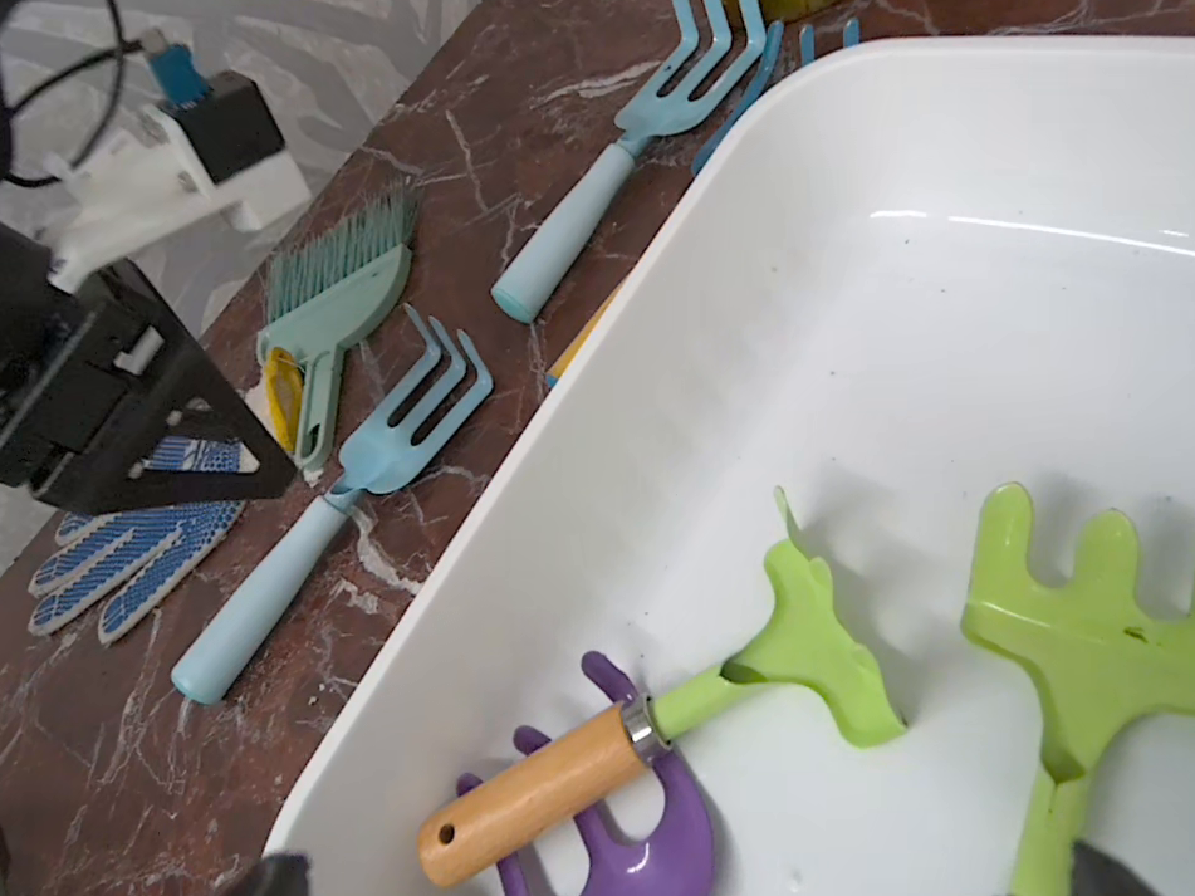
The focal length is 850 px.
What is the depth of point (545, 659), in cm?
30.6
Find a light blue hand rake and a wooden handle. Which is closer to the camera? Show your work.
Light blue hand rake: pixel (383, 455), depth ≈ 43.1 cm
Wooden handle: pixel (584, 764), depth ≈ 26.8 cm
Comparison: 26.8 < 43.1
Answer: wooden handle
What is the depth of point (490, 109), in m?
0.583
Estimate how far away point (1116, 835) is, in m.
0.216
